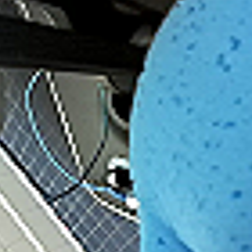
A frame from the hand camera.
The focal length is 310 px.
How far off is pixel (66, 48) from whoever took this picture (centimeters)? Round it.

Around 16 cm.

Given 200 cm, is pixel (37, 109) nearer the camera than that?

yes

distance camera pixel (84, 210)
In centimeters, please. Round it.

It's about 99 cm away.

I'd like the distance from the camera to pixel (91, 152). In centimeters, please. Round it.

Close to 49 cm.

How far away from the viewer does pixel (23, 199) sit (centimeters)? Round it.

Roughly 109 cm.

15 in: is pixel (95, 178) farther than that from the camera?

yes

